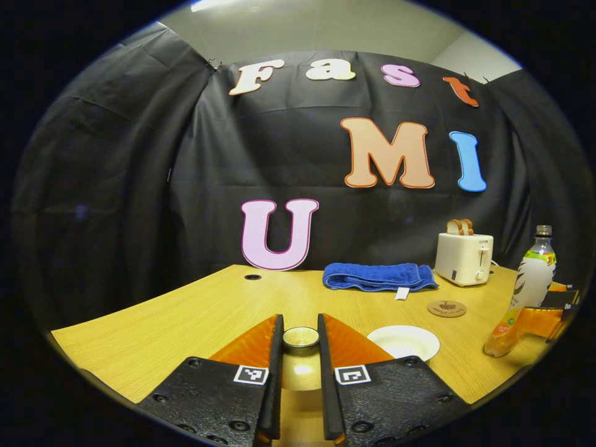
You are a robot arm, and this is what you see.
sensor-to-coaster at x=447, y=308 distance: 293 millimeters
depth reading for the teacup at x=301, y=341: 111 millimeters
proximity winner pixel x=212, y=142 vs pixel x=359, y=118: Pixel x=359, y=118
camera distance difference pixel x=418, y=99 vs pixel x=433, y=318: 334 millimeters
